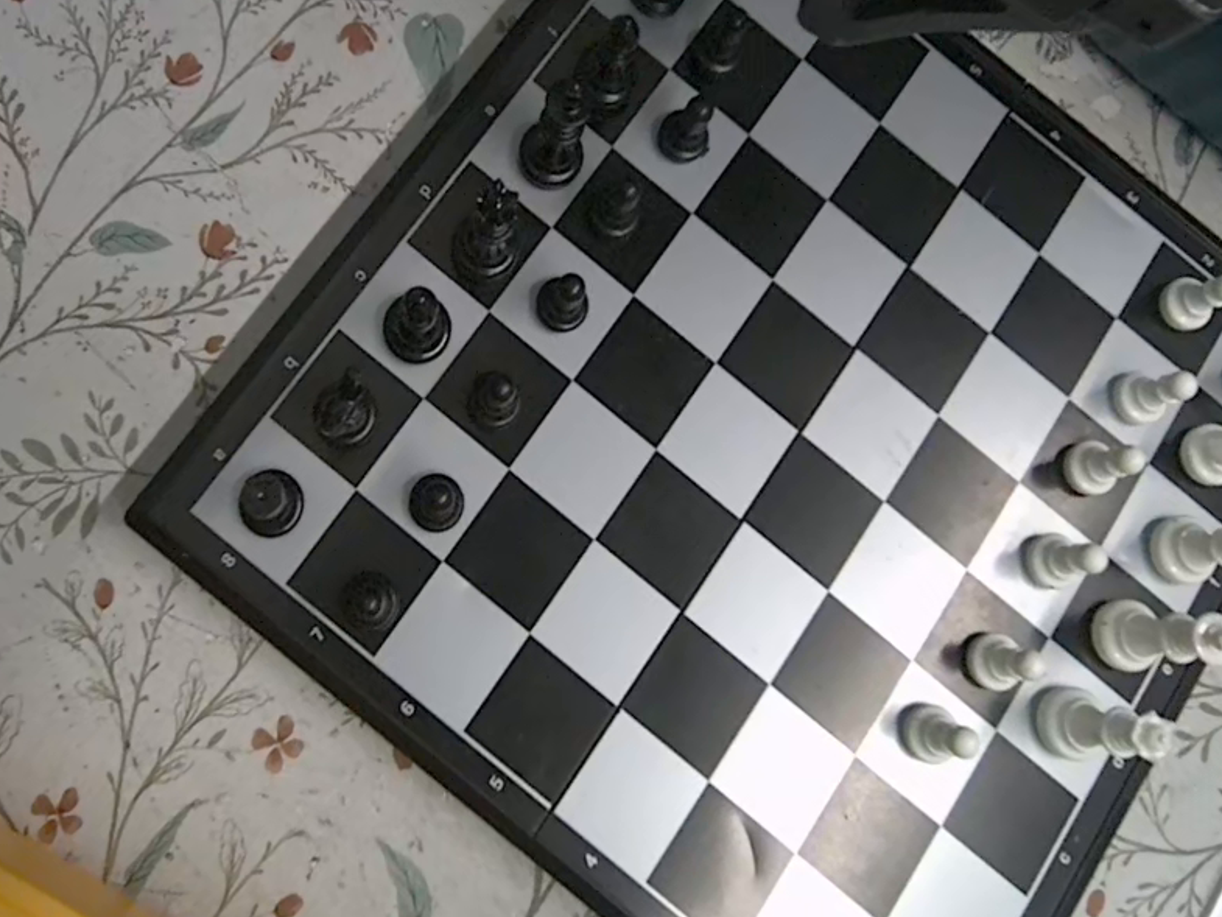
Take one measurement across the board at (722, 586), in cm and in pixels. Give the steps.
True size ≈ 27.9 cm
Edge pixels: (514, 839), (1091, 139)
Size in the image = √((1091 − 514)² + (839 − 139)²) = 907 px
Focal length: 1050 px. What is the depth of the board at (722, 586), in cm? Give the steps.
Depth = focal length × true size / size in the image = 1050 × 27.9 / 907 = 32.3 cm
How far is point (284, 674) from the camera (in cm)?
30.7
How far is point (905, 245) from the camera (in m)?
0.334
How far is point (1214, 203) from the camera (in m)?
0.368
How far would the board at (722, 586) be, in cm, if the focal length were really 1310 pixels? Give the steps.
Depth = focal length × true size / size in the image = 1310 × 27.9 / 907 = 40.3 cm
